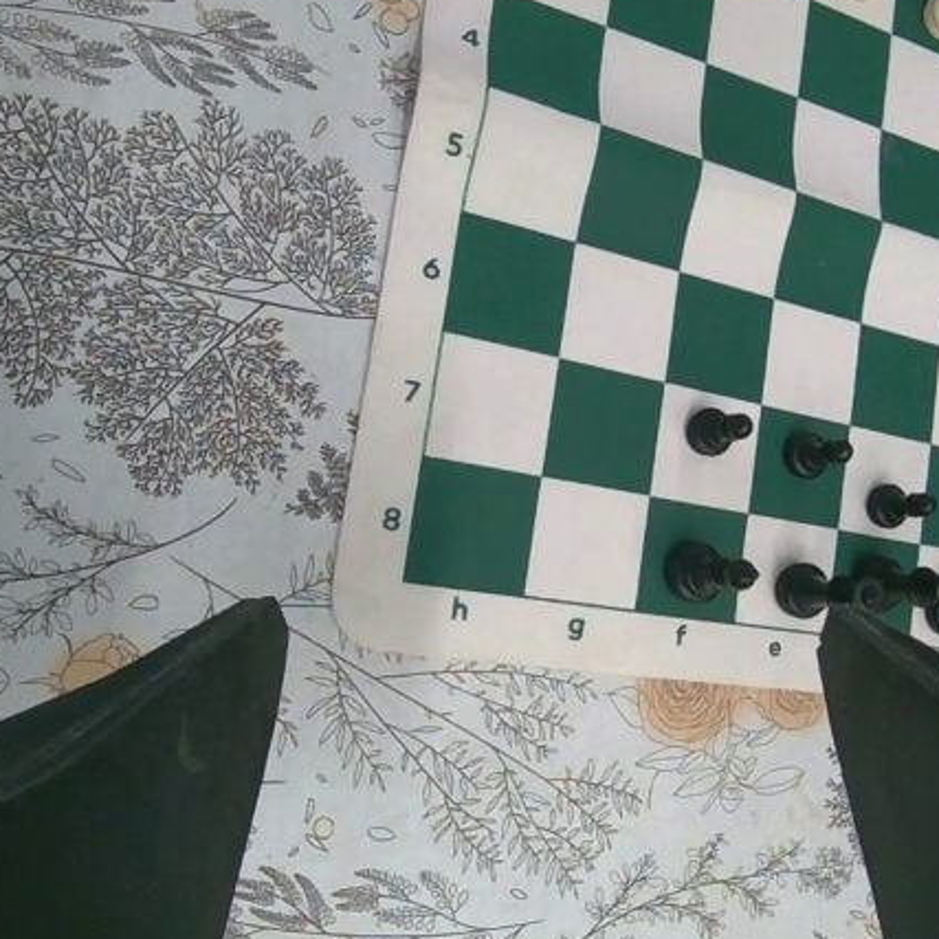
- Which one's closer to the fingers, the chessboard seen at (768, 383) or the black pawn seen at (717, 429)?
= black pawn
